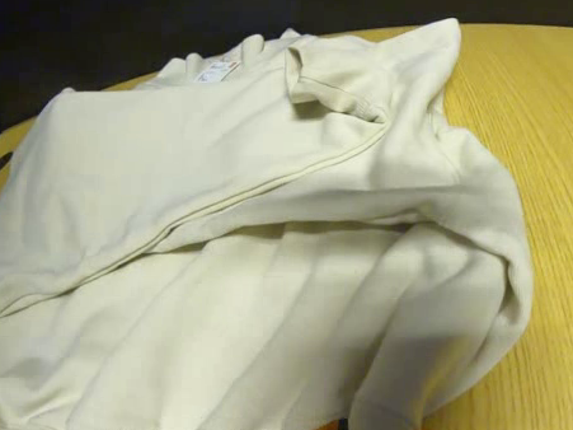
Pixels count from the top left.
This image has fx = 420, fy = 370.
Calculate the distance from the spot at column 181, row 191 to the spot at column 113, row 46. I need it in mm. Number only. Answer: 339
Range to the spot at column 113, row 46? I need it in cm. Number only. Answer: 45.5
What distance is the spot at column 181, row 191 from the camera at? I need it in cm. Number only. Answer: 26.5
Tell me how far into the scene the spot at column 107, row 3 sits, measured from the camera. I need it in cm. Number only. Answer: 38.4
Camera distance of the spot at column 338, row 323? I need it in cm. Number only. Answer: 16.1
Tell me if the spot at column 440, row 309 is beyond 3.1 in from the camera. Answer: Yep
